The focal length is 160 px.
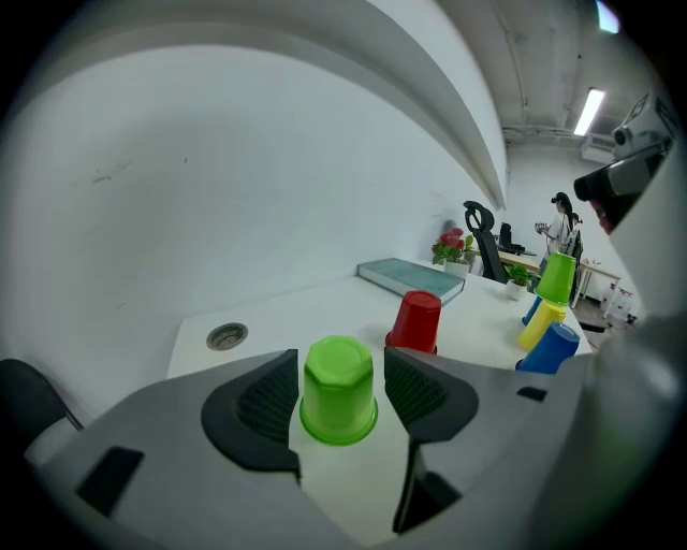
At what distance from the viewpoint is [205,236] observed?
23.3 cm

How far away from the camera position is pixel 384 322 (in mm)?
266

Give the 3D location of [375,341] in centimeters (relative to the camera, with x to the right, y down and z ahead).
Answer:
(4.7, 10.0, 22.5)

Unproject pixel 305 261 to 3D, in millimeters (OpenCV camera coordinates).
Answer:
(-87, -26, 369)

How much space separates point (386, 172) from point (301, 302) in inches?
17.61

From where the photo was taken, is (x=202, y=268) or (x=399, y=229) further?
(x=399, y=229)

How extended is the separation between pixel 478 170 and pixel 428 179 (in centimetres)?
114.3

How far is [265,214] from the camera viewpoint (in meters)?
0.288

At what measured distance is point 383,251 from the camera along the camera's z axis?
0.528m

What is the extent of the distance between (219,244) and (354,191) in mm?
334

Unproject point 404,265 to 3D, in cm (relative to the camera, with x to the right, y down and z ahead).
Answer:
(18.2, -2.0, 46.5)

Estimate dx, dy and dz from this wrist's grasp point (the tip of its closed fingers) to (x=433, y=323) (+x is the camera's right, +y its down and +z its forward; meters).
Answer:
(0.097, 0.007, 0.061)

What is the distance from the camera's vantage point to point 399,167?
0.470 metres

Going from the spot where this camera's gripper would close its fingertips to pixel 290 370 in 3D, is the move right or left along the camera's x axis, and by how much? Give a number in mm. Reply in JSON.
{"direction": "left", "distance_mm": 37}

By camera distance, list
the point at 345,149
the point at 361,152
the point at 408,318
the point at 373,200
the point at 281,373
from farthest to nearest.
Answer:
the point at 373,200 → the point at 361,152 → the point at 345,149 → the point at 408,318 → the point at 281,373

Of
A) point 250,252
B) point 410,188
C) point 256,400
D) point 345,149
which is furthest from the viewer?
point 410,188

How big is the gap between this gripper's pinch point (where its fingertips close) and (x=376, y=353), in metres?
0.111

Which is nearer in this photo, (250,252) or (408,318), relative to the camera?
(408,318)

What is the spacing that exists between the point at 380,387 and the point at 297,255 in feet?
0.969

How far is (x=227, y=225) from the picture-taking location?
0.824 feet

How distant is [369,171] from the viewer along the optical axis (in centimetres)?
40.6

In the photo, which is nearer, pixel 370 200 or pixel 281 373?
pixel 281 373

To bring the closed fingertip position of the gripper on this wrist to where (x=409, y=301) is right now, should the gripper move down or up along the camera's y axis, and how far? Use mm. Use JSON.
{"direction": "up", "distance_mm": 20}

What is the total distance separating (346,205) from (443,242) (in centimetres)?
28.3

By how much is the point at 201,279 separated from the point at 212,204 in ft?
0.453

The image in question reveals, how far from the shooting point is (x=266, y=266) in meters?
0.319

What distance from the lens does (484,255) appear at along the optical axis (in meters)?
0.559
